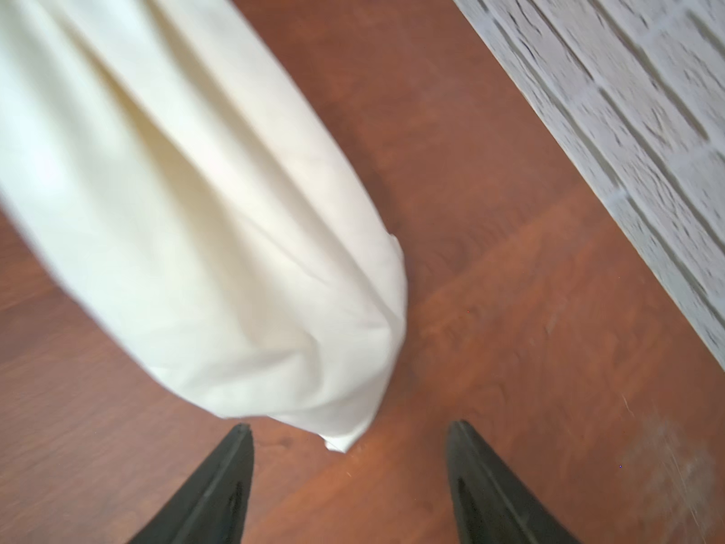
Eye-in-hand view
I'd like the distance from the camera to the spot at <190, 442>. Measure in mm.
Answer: About 232 millimetres.
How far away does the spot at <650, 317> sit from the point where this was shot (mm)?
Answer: About 401 millimetres.
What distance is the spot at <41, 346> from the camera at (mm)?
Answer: About 224 millimetres.
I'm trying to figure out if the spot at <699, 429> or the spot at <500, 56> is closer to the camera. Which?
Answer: The spot at <699, 429>.
